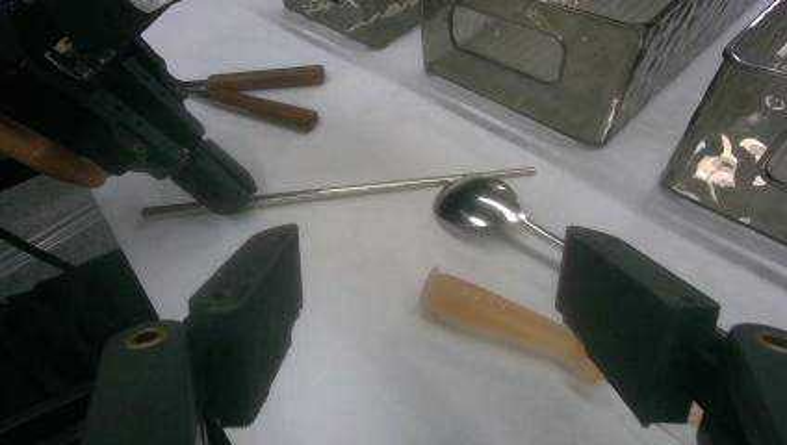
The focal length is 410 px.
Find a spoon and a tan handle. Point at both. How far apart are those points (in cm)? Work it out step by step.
Spoon: pixel (476, 203), depth ≈ 22.0 cm
Tan handle: pixel (461, 301), depth ≈ 17.7 cm
Difference in the image plane ≈ 4.8 cm
Depth difference = 22.0 - 17.7 = 4.3 cm
Distance = sqrt(difference in the image plane^2 + depth difference^2) = sqrt(4.8^2 + 4.3^2) = 6.4 cm
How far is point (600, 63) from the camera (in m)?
0.207
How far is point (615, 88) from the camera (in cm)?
21.1
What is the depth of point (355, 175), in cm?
25.5
